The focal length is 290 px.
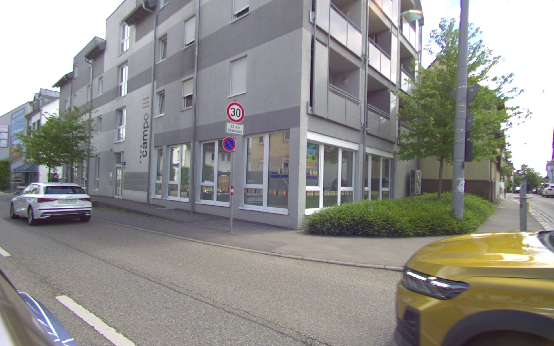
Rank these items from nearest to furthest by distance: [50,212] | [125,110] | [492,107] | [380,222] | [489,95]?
[380,222] → [50,212] → [489,95] → [492,107] → [125,110]

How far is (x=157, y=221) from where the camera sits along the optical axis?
10741 mm

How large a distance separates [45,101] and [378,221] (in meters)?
45.5

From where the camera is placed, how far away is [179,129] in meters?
13.6

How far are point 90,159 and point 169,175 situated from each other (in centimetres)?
1243

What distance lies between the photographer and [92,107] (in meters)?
19.3

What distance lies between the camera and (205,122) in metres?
12.2

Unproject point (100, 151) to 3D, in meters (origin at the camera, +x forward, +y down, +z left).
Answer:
(21.15, -1.45, 12.67)

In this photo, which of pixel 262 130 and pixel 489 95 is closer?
pixel 262 130

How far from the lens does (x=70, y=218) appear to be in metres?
9.17

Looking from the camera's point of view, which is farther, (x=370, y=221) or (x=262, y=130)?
(x=262, y=130)

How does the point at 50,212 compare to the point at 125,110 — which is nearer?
the point at 50,212

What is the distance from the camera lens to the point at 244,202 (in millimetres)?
10565

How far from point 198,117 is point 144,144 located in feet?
17.8

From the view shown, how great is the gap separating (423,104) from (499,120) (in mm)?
2861

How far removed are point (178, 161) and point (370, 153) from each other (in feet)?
34.2

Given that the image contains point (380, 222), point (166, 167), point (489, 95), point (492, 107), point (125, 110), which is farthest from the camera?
point (125, 110)

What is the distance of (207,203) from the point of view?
1203cm

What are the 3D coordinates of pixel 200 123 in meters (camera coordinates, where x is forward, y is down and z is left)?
(12.38, -2.02, 3.09)

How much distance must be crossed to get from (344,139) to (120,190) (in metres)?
14.9

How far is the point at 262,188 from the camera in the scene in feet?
32.5

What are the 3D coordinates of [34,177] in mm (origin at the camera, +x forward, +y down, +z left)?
(38794, 764, 32083)

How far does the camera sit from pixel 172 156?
14.7 meters
